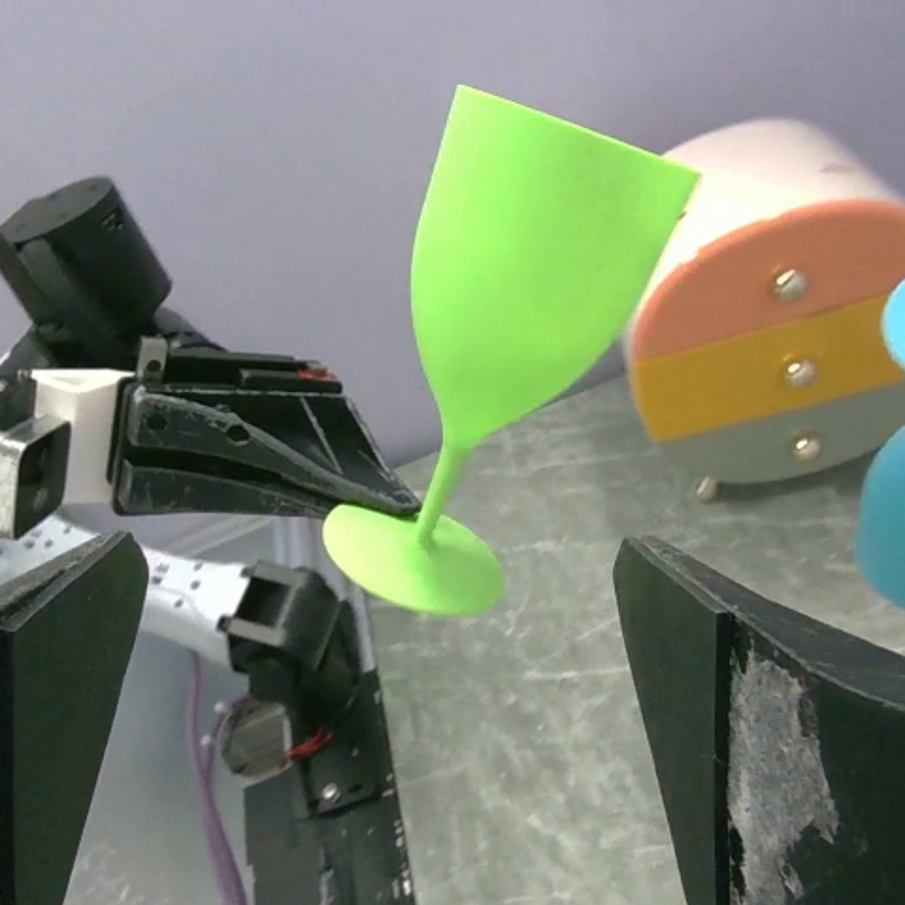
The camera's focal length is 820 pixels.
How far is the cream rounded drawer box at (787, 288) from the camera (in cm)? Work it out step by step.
Physical size ≈ 27.6 cm
Endpoints: (766, 481), (806, 125)
Size in the image = √((806 − 766)² + (481 − 125)²) = 358 px
Distance = focal length × physical size ÷ size in the image = 820 × 27.6 ÷ 358 = 63.2 cm
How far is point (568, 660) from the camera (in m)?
0.644
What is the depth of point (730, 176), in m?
0.590
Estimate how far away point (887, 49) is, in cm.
73.5
